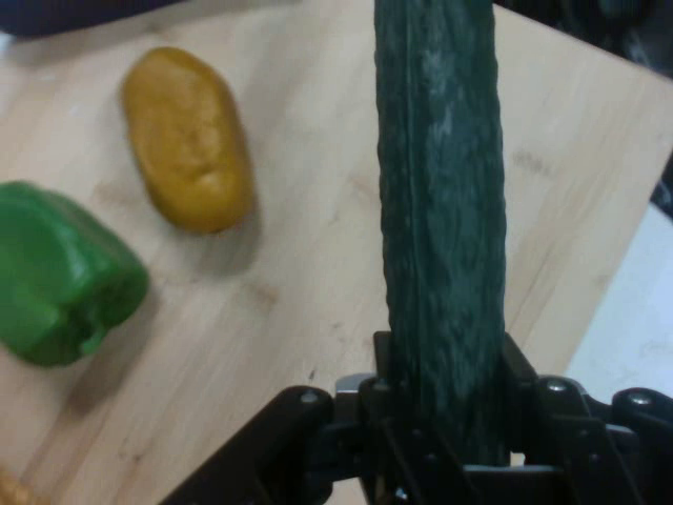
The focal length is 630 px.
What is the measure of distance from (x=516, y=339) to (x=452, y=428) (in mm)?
185

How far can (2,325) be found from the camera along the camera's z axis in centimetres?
27.9

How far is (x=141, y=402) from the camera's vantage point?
12.98 inches

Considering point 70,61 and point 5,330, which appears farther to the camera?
point 70,61

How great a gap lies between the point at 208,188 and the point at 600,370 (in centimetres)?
20.9

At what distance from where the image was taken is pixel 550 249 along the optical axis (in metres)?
0.327

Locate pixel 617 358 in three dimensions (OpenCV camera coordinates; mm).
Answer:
(138, 53, 316)

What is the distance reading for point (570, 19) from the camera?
35.2 centimetres

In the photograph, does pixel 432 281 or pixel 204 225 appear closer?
pixel 432 281

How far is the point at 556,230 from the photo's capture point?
32.9 centimetres

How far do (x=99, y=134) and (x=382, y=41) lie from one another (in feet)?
0.812

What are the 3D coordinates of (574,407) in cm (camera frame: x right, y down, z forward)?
(4.6, 3.0, 12.5)

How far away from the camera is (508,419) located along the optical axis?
0.149 meters

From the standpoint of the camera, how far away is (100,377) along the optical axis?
33.3 centimetres

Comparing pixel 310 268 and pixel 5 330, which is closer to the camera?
pixel 5 330

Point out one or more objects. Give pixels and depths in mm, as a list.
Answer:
- pepper [64, 273]: 281 mm
- cucumber [439, 210]: 144 mm
- potato [187, 139]: 291 mm

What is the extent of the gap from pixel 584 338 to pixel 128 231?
0.798 ft

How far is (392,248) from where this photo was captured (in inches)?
5.96
